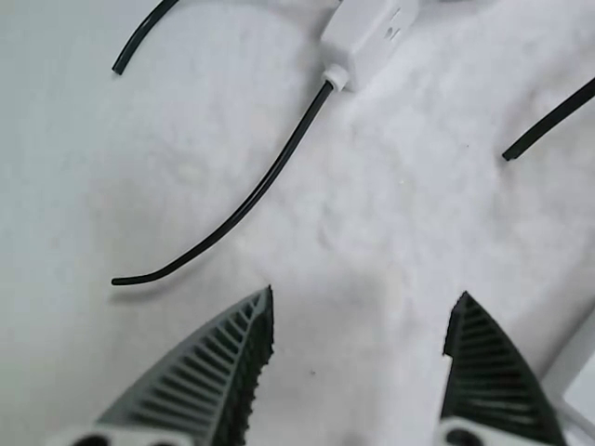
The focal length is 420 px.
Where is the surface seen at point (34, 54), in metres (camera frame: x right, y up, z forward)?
(-0.124, 0.080, 0.208)

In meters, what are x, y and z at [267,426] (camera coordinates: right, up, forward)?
(-0.007, -0.071, 0.143)

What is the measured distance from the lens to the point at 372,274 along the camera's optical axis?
0.490 feet

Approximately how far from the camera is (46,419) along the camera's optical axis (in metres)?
0.159

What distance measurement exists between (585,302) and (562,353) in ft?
0.059

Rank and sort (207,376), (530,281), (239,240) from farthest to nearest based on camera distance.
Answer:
(239,240), (530,281), (207,376)

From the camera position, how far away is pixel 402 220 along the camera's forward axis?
0.152m

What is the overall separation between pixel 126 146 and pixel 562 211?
0.557 ft

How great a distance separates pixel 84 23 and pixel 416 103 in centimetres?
16.3

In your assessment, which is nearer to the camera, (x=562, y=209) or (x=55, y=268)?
(x=562, y=209)

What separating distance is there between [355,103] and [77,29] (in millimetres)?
143

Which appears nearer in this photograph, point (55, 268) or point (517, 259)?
point (517, 259)

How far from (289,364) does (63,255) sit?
104 mm

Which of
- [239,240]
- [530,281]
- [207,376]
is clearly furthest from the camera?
[239,240]

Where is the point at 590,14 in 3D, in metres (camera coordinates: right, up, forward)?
(0.113, 0.076, 0.156)

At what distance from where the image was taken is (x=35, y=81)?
0.203 m

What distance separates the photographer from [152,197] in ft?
0.573

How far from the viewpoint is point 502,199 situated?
147mm

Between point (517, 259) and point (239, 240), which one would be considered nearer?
point (517, 259)

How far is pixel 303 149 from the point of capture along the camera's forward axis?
16.7cm

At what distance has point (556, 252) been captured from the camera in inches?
5.51

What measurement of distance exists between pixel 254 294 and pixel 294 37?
11.0cm

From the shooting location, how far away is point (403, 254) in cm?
14.9
